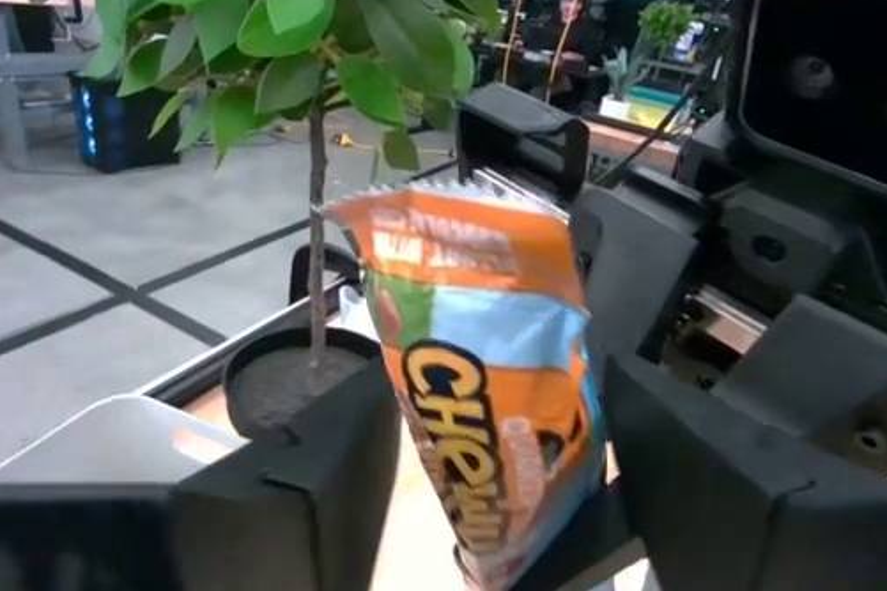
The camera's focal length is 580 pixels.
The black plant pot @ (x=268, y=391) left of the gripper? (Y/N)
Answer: Y
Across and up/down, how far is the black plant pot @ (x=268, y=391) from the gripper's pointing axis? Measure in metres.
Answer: 0.139 to the left, then 0.148 down
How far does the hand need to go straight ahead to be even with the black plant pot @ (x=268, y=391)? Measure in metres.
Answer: 0.244
